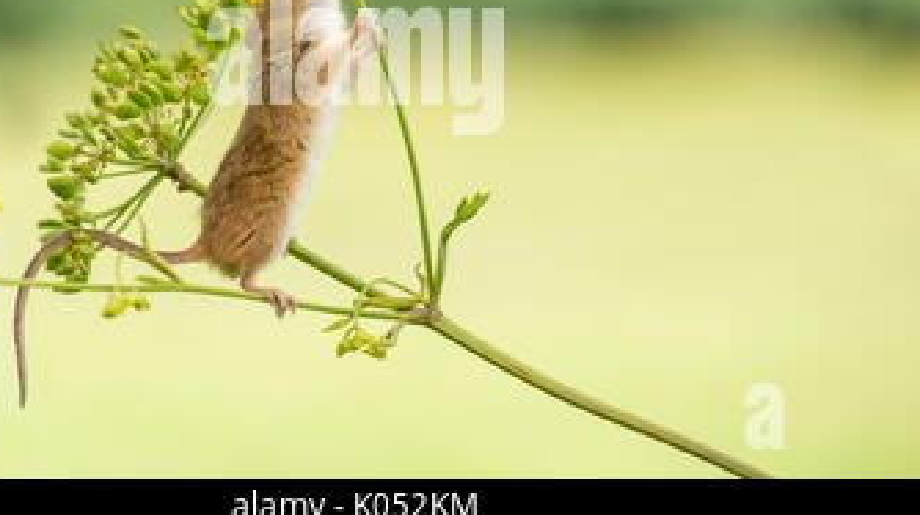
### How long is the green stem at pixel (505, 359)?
It's 107mm long.

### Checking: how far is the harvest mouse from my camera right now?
Its depth is about 383mm.

